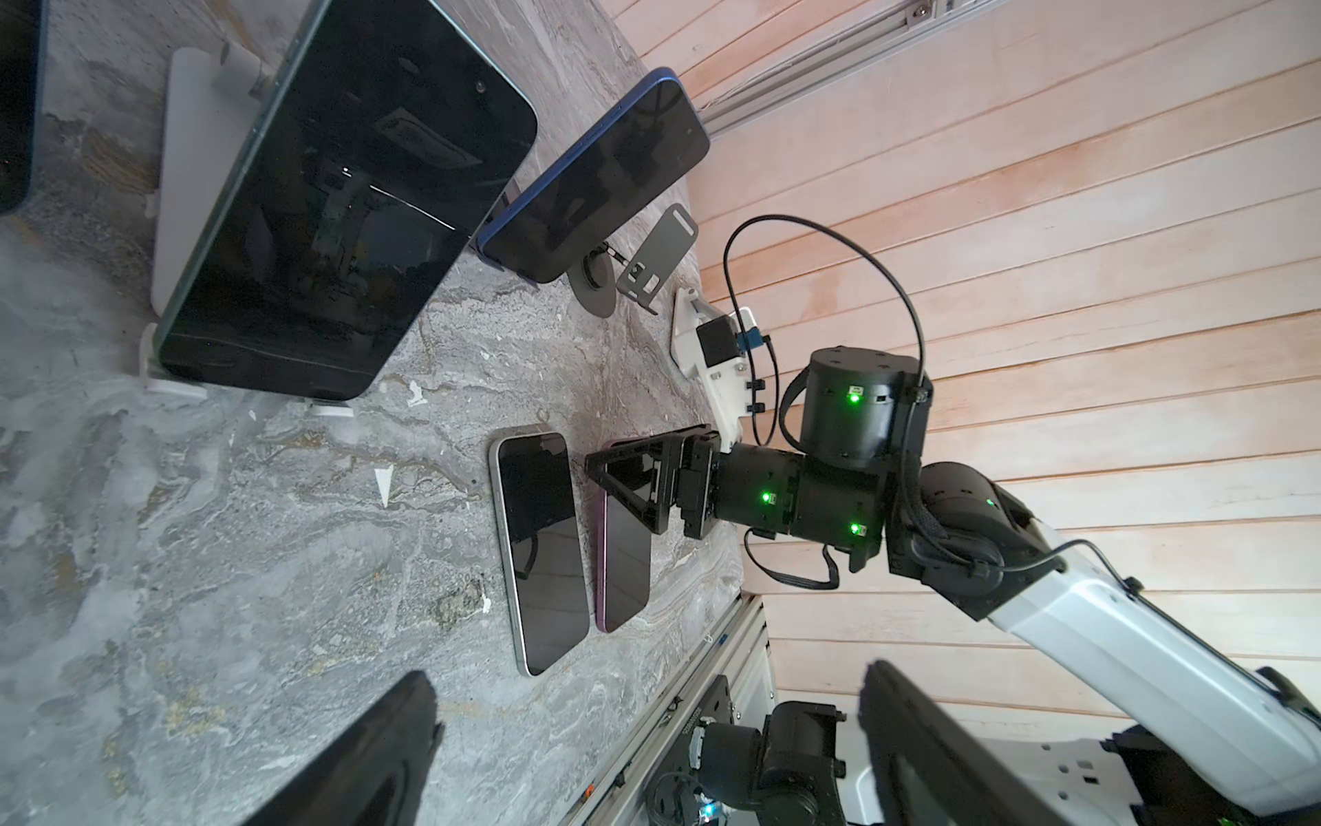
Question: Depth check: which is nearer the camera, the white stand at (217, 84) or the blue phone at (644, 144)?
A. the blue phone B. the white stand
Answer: B

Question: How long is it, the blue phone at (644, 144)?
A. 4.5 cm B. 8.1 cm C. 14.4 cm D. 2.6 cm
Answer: C

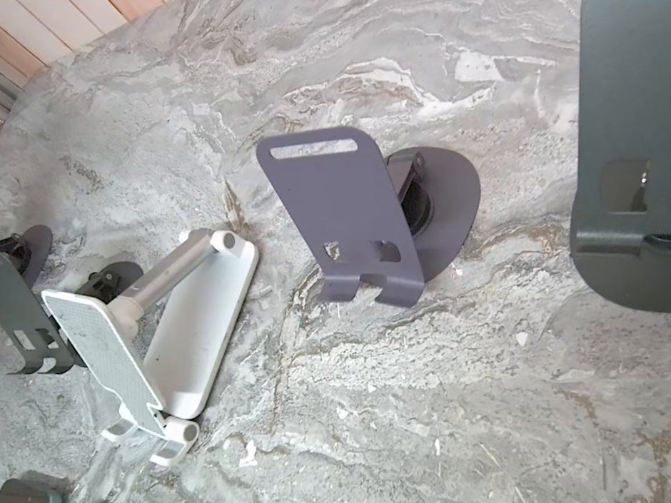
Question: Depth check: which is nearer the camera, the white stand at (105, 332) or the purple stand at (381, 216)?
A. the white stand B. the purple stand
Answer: B

